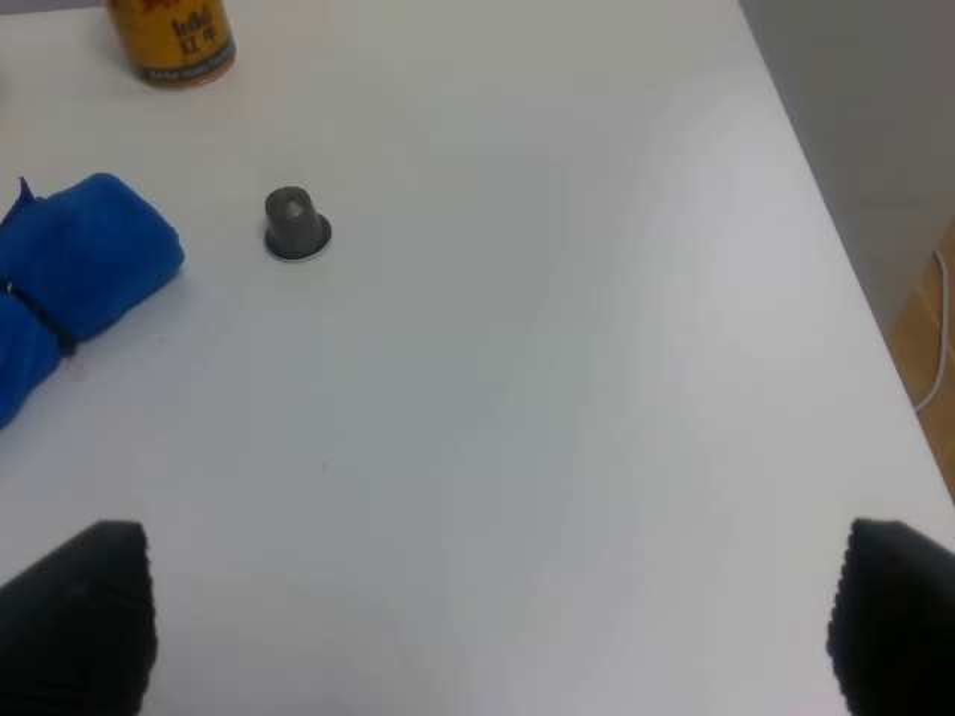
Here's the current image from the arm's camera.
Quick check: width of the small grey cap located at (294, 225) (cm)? 3.5 cm.
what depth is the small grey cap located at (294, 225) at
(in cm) 45.9 cm.
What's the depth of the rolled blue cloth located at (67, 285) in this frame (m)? 0.417 m.
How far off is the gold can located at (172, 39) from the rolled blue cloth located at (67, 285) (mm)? 187 mm.
